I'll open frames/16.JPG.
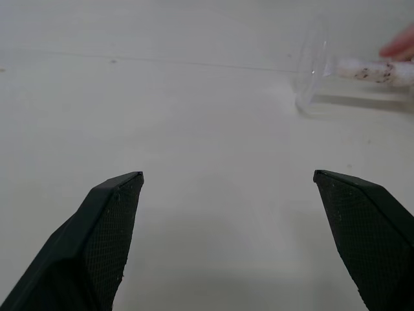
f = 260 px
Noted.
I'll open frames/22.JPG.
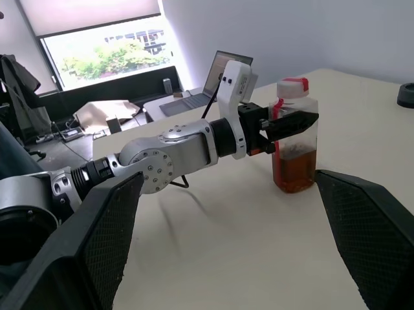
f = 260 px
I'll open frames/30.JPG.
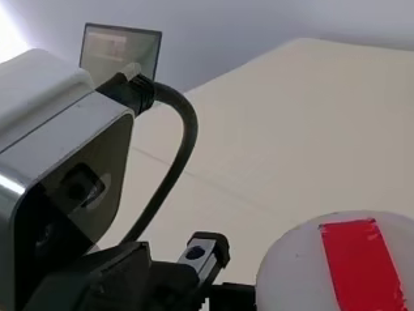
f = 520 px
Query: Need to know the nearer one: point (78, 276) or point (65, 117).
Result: Point (78, 276)
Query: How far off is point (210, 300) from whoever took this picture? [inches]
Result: ~6.4 inches
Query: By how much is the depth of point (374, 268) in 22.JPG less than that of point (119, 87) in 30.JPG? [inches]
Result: 3.0 inches
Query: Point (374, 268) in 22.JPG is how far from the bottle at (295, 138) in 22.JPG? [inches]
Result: ~11.2 inches
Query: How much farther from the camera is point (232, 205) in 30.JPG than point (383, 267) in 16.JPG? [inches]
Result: 16.3 inches
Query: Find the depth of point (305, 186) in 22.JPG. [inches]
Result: ~14.7 inches
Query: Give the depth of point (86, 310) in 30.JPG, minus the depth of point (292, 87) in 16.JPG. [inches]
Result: -7.0 inches
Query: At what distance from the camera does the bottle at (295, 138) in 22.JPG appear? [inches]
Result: ~13.3 inches
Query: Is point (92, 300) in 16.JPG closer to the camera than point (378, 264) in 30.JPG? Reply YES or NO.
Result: YES
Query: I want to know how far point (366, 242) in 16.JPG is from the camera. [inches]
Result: ~2.8 inches
